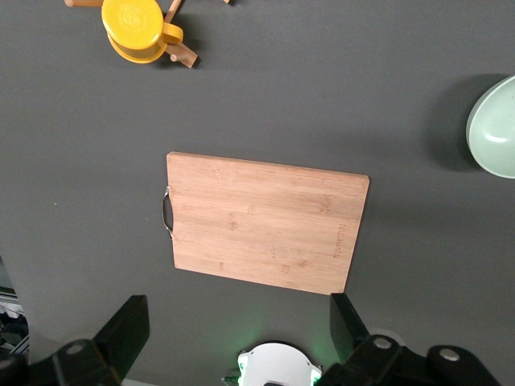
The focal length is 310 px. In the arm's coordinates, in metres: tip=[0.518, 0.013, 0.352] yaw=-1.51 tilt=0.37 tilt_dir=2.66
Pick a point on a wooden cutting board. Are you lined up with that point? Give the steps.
Wooden cutting board: at (265, 232)
Where the gripper would land: (297, 147)
Gap right in the image ≈ -0.052 m
Gap up in the image ≈ -0.151 m
Image right, in the arm's axes = (cos(yaw), sin(yaw)) = (cos(-1.51), sin(-1.51)) = (0.061, -0.998)
Image up, in the arm's axes = (-sin(yaw), cos(yaw)) = (0.998, 0.061)
Move = gap right * image right + gap up * image up = -0.052 * (0.061, -0.998) + (-0.151) * (0.998, 0.061) = (-0.154, 0.043) m
New position = tip + move = (0.518, 0.013) + (-0.154, 0.043) = (0.364, 0.056) m
Length of the move = sqrt((-0.154)^2 + 0.043^2) = 0.160 m
Lined up (within 0.02 m)? 0.160 >= 0.02, so no
